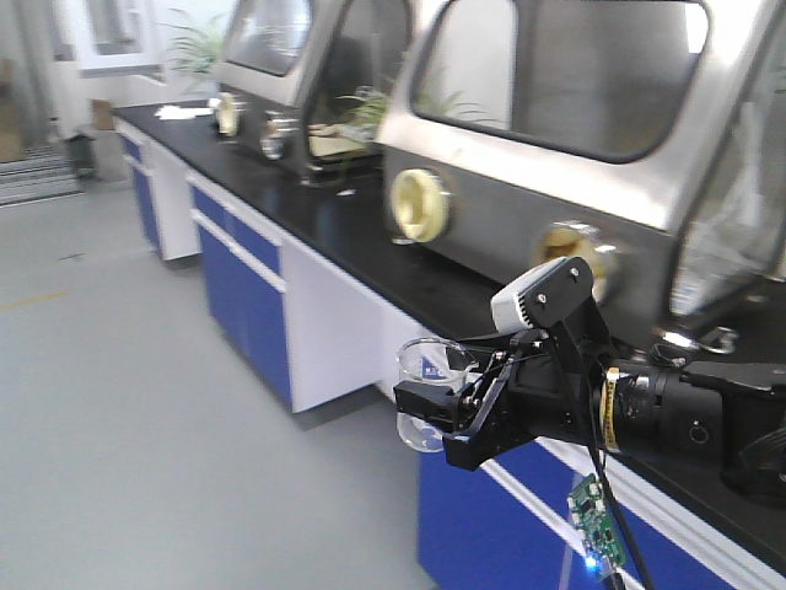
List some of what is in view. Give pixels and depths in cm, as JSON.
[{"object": "clear glass beaker", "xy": [456, 360], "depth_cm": 48.3}, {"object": "blue white lab bench", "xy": [318, 277], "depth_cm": 181.8}]
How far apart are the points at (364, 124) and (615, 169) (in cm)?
89.4
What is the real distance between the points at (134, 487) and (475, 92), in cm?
158.4
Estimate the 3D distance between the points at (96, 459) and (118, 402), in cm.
29.4
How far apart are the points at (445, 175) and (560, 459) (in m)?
0.591
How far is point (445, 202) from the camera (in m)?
1.235
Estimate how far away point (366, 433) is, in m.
2.005
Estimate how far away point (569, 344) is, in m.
0.357
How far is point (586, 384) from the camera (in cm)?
36.1
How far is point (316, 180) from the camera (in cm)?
191.2
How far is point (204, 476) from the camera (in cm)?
177.1
